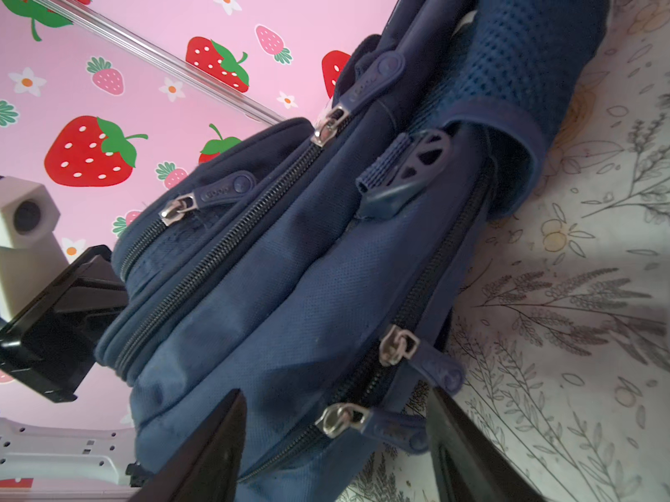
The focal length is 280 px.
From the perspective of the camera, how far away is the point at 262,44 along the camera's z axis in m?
0.654

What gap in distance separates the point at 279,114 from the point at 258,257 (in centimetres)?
87.5

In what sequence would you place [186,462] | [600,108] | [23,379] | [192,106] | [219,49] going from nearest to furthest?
[186,462], [600,108], [23,379], [219,49], [192,106]

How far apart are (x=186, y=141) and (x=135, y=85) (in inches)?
6.94

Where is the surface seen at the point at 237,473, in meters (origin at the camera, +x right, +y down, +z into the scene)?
(-0.030, 0.064, 0.088)

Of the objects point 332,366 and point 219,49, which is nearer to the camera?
point 332,366

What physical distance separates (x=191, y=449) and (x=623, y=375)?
0.499 feet

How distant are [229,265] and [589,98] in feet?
0.671

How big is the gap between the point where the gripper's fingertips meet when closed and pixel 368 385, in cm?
3.0

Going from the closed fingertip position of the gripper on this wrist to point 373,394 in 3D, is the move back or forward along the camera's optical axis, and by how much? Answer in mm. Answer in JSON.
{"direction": "forward", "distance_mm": 27}

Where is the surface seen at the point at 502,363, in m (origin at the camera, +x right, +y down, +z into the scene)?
(0.089, 0.056, 0.150)

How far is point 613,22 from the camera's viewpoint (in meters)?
0.150

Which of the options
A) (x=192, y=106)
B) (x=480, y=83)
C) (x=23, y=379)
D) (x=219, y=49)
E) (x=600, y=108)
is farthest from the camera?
(x=192, y=106)

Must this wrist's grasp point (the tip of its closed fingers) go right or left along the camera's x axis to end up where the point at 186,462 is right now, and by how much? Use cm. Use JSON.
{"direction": "left", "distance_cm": 3.3}

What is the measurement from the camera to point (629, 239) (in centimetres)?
11.9

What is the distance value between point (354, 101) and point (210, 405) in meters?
0.146

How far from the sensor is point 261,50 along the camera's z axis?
2.194 feet

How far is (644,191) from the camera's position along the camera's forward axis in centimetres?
11.9

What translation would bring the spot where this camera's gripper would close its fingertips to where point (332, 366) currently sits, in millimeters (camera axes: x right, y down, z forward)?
(0, -3, 23)

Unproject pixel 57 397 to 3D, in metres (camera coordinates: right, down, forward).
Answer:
(-0.177, 0.087, 0.182)

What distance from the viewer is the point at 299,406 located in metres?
0.118

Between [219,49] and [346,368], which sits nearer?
[346,368]

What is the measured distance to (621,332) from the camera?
113mm

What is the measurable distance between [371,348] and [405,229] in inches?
1.95

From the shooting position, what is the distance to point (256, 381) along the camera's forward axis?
119 mm

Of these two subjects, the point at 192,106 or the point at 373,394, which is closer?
the point at 373,394

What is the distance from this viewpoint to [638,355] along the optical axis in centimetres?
10.7
